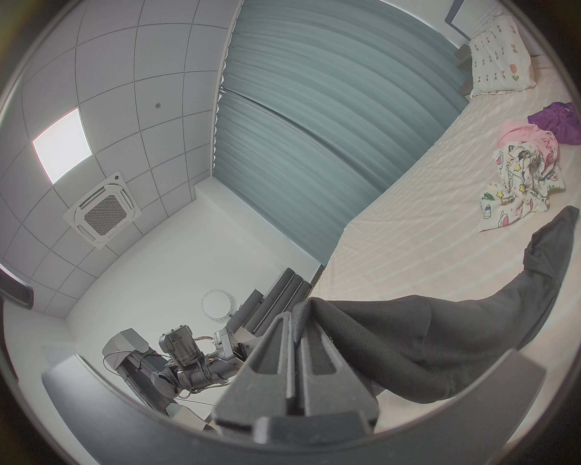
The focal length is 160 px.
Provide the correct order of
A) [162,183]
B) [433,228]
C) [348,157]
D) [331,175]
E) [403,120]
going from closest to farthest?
[433,228], [403,120], [348,157], [331,175], [162,183]

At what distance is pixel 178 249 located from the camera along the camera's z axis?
8.021 feet

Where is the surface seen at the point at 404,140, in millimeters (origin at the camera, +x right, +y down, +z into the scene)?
(1058, -854, 1112)

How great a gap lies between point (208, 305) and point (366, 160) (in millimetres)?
2923

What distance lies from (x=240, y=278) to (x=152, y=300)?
5.166 ft

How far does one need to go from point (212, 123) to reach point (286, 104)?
1.413 metres

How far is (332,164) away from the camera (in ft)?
5.496

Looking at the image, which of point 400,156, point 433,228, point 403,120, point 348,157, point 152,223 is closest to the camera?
point 433,228

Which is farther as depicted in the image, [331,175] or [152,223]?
[152,223]

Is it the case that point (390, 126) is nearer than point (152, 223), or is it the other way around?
point (390, 126)

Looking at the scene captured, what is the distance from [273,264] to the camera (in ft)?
9.357

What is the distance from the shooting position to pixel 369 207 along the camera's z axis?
53.32 inches

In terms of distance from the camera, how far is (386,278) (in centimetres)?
53.0

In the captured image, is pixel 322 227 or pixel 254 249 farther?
pixel 254 249

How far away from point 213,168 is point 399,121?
310.4 centimetres

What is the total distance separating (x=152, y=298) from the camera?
6.370ft

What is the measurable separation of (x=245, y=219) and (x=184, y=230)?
1217 mm

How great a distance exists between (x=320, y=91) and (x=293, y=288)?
267.7 cm

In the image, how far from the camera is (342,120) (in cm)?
131.1

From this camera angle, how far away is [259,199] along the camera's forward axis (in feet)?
8.861

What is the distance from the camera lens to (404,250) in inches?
21.08

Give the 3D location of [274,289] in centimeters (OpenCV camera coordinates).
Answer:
(-24.8, 90.1, 239.6)

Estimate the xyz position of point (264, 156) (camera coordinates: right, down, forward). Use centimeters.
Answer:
(-36.6, -108.7, 209.5)
